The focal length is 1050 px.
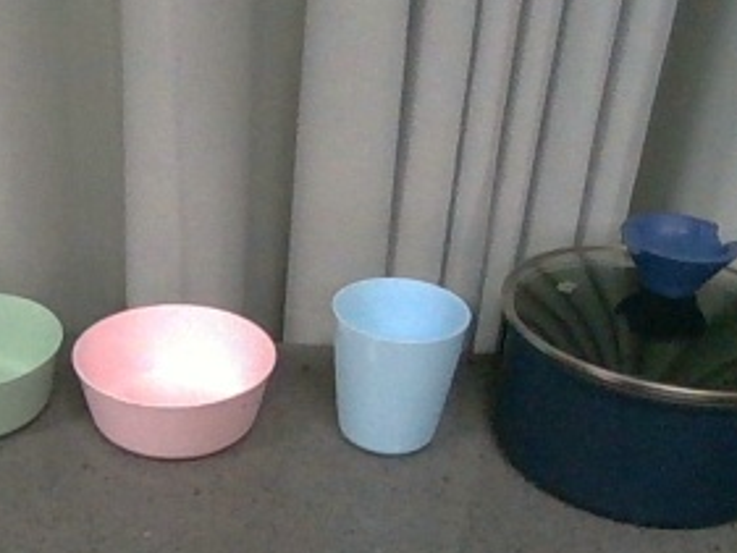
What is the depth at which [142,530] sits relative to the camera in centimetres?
51.7

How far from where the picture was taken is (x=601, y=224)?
0.683m

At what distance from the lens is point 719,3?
2.141 ft

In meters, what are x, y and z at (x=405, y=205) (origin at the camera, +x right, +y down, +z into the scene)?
(0.021, -0.043, 0.668)

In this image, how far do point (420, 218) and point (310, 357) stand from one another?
114 mm

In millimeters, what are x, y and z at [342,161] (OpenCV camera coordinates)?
(-18, -69, 648)

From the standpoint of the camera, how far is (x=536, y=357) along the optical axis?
560mm

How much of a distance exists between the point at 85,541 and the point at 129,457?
0.076 meters

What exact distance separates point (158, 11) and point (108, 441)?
0.247 metres

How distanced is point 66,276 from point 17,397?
0.480 feet

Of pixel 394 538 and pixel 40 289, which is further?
pixel 40 289

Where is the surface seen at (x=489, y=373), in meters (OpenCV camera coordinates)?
(0.076, 0.064, 0.695)

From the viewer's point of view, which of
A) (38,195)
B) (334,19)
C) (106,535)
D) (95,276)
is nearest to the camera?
(106,535)

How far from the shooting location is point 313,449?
0.600 m

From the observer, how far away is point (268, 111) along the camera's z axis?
666 millimetres

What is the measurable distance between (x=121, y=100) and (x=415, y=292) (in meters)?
0.221

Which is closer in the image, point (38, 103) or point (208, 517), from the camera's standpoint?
point (208, 517)

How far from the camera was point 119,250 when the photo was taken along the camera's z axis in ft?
2.298

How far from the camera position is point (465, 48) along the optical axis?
62.1 cm

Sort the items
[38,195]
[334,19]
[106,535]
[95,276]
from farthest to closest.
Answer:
[95,276] → [38,195] → [334,19] → [106,535]

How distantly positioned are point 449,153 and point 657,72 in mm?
123

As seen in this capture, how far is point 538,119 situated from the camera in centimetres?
64.8

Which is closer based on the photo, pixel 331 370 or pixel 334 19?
pixel 334 19
